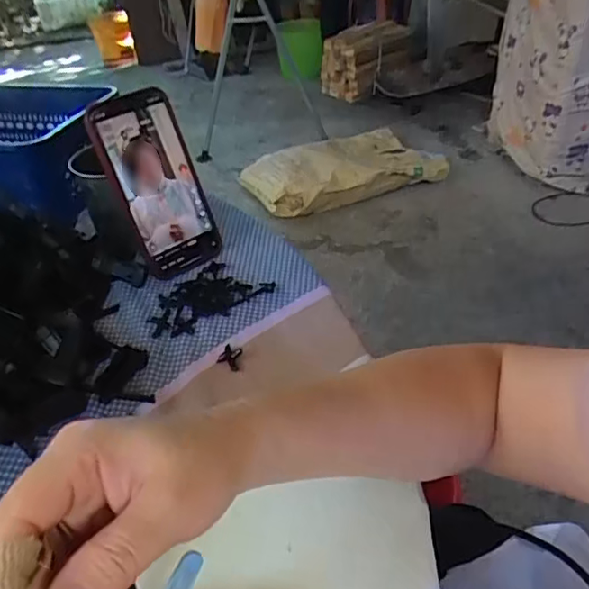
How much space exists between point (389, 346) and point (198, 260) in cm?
117.3

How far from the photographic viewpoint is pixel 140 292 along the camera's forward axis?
0.497 metres

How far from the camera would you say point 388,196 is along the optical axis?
2.206 metres

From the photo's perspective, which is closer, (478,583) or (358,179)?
(478,583)

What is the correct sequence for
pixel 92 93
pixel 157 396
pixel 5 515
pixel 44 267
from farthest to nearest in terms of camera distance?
1. pixel 92 93
2. pixel 44 267
3. pixel 157 396
4. pixel 5 515

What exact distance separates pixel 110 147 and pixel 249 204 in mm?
1827

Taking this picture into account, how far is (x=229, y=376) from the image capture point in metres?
0.400

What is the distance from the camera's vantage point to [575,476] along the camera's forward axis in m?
0.296

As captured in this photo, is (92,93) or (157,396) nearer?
(157,396)

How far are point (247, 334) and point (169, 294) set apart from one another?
0.093m

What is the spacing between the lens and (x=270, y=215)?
2.137m

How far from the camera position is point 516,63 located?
2.321 meters

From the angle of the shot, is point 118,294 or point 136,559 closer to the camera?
point 136,559

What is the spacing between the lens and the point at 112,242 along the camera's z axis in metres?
0.556

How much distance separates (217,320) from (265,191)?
1.794 m

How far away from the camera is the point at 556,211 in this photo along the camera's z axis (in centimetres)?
216.3

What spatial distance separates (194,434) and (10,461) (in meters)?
0.203

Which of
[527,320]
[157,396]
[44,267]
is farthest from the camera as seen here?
[527,320]

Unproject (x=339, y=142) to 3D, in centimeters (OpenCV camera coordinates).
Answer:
(20.1, -68.6, 247.8)

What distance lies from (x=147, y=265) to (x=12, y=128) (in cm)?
39.4

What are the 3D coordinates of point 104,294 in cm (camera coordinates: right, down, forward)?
(-17.1, 0.0, 49.2)

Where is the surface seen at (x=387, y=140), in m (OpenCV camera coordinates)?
(0.439, -0.728, 2.584)

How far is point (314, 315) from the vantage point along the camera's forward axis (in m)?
0.462
